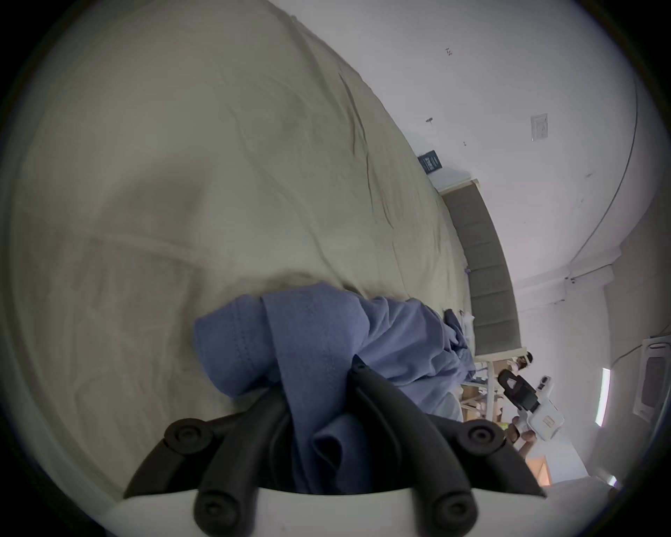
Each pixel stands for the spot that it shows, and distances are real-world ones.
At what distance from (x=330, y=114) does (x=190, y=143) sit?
0.209 metres

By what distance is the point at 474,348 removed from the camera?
0.844 m

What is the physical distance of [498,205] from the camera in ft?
4.537

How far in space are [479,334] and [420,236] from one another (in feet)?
2.839

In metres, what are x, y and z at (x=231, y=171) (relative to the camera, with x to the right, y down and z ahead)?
(-0.061, -0.058, 0.098)

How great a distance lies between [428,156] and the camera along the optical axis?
109.0cm

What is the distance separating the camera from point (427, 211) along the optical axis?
56.6cm

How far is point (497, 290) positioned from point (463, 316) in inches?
12.74

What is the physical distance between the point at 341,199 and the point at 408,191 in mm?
322

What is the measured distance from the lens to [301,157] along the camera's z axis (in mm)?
153

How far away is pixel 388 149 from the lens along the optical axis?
0.395 metres

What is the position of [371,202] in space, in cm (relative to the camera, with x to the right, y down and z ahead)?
(4.6, -8.5, 24.1)

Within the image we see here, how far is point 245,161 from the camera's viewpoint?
107 millimetres

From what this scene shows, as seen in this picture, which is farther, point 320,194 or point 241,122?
point 320,194

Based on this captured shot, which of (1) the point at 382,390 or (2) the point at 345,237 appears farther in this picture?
(2) the point at 345,237

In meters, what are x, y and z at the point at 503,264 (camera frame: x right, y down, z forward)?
(0.972, -0.026, 0.888)

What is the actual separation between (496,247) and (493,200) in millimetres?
770

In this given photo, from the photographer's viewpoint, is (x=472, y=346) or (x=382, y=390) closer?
(x=382, y=390)

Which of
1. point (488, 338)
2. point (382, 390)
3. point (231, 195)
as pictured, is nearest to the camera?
point (382, 390)

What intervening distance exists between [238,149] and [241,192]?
34 millimetres

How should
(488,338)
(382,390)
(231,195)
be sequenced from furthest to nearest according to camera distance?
(488,338) > (231,195) > (382,390)

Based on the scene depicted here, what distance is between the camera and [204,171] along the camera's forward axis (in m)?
0.085

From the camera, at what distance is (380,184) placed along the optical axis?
0.285m
